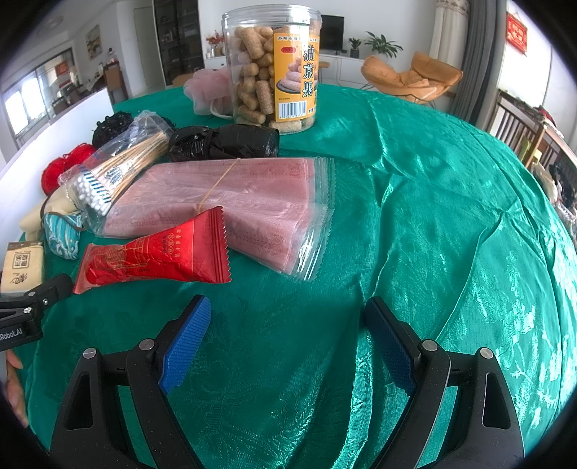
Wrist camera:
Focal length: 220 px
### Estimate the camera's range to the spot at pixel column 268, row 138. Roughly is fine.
about 6 inches

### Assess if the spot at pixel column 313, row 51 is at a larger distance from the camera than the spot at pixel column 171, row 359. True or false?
true

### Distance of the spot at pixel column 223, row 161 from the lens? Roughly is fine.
about 6 inches

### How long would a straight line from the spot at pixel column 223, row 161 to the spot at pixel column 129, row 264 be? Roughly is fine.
about 4 inches

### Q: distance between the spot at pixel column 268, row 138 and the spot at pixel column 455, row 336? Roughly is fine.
about 7 inches

